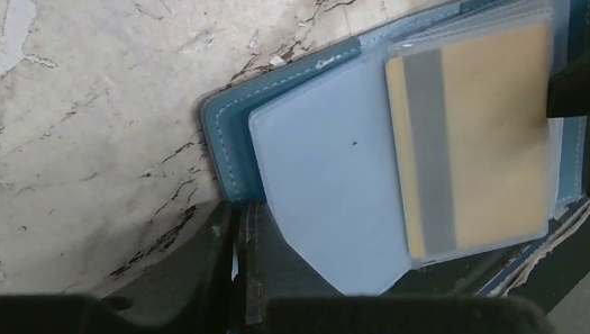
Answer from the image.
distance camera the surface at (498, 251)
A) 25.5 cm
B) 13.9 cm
A) 25.5 cm
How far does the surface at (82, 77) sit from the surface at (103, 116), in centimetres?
1.1 cm
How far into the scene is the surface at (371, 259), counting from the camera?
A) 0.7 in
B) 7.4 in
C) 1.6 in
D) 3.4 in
B) 7.4 in
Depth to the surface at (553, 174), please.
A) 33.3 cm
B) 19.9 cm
B) 19.9 cm
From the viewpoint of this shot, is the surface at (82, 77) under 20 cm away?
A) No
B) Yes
B) Yes
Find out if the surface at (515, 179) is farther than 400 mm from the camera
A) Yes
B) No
B) No
